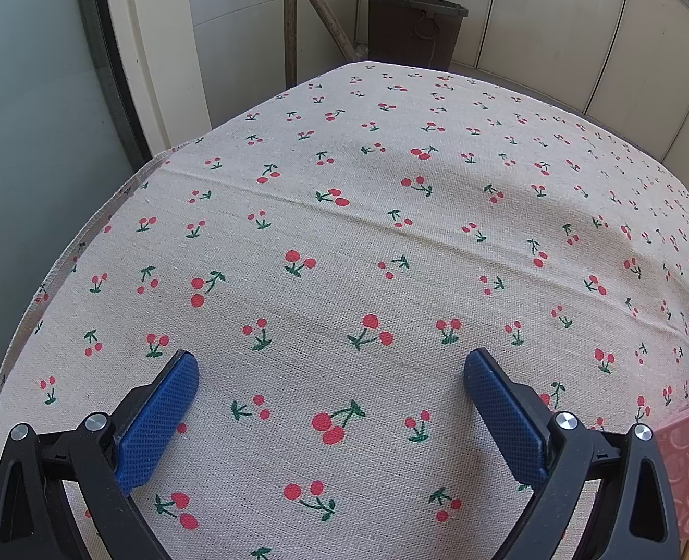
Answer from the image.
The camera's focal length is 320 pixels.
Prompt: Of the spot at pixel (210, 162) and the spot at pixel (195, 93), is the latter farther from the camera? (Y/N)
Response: Y

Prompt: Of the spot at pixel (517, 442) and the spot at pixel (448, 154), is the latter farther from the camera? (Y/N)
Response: Y

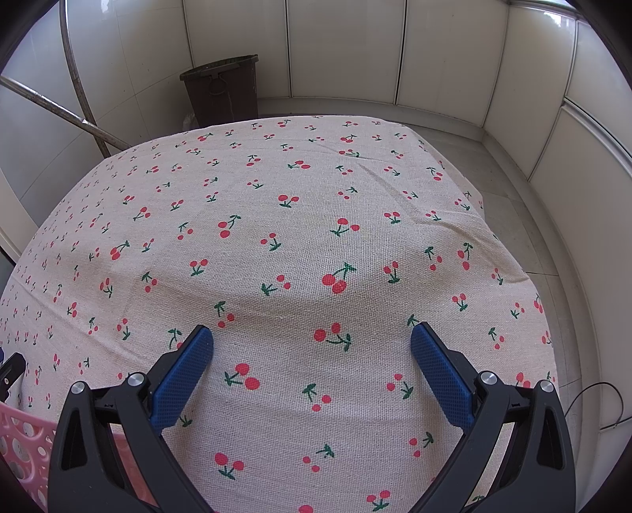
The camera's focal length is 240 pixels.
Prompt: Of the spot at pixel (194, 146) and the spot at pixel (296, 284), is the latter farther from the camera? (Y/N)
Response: N

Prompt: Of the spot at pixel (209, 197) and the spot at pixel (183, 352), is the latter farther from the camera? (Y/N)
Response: N

